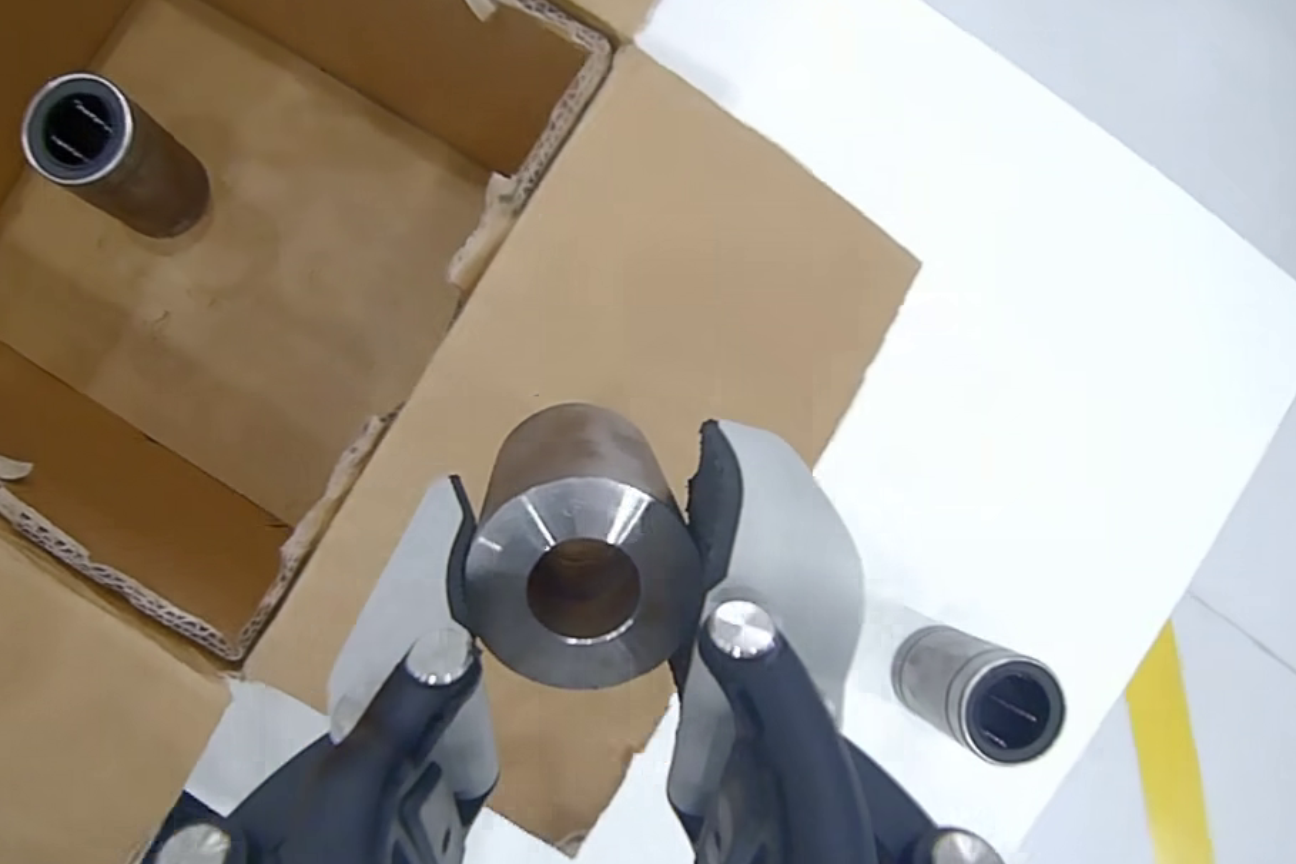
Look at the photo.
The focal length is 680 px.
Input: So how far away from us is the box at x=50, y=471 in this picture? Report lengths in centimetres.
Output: It's 24.7 cm away.
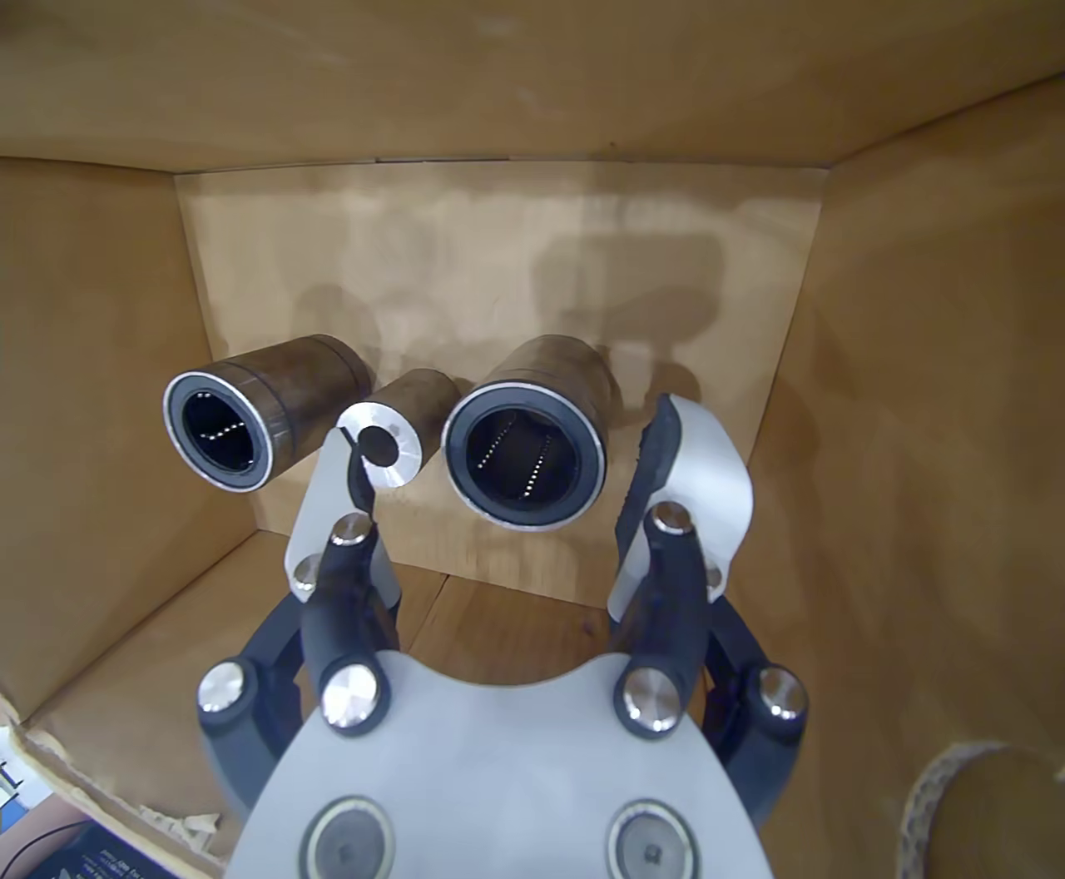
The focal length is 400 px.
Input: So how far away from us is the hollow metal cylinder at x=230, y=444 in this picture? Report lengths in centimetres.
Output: It's 16.5 cm away.
